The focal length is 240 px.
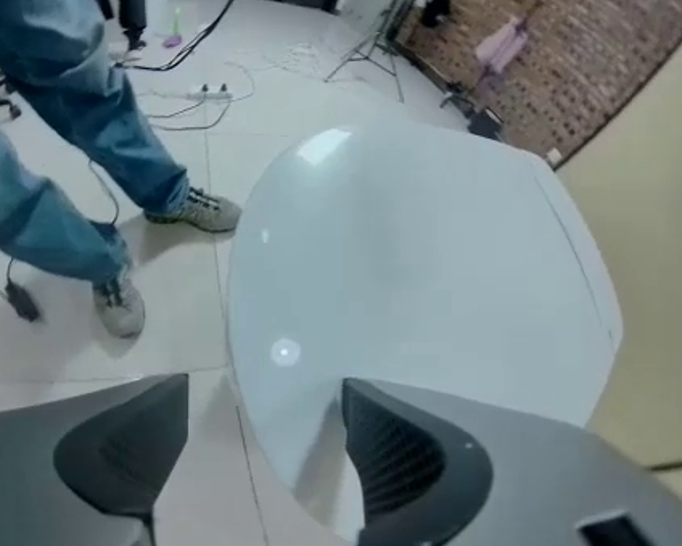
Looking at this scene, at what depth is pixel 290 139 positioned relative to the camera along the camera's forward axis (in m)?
0.89

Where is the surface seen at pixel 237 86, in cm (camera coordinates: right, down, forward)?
(-45.3, -93.1, 92.9)

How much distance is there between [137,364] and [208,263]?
0.30 metres

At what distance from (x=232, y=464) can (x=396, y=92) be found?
225.4cm

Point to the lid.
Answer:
(417, 255)

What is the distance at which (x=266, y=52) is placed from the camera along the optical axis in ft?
4.04

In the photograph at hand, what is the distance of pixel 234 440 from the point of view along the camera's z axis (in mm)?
431

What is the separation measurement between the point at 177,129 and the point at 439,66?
2.74 metres

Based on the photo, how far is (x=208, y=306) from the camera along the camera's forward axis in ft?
1.68

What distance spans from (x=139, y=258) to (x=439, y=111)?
2.33 meters

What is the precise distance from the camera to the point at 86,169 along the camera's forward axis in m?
0.46

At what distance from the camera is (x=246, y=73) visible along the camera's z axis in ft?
3.34

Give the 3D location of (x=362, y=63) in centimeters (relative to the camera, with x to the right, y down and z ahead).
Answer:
(29.8, -175.4, 172.5)

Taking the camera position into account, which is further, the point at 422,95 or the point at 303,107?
the point at 422,95

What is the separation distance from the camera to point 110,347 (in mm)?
359

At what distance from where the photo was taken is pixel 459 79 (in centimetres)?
201.8

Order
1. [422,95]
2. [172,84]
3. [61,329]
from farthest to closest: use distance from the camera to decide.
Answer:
[422,95] > [172,84] > [61,329]
